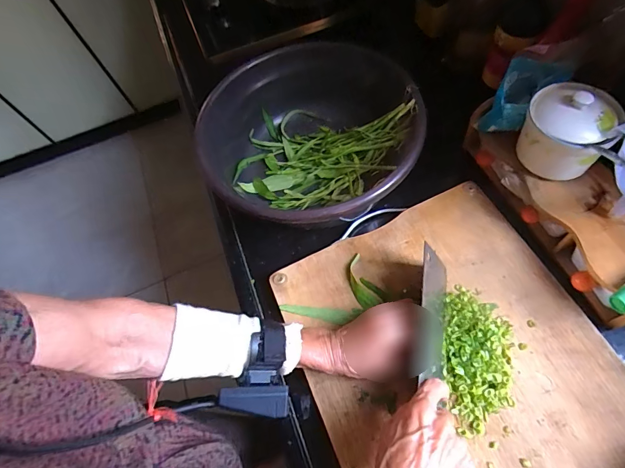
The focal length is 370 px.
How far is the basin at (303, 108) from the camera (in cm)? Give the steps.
Endpoints: (194, 133), (425, 133)
Physical size ≈ 34.1 cm
Size in the image = 425 − 194 = 231 px
Distance from the camera = focal length × physical size / size in the image = 370 × 34.1 / 231 = 54.6 cm
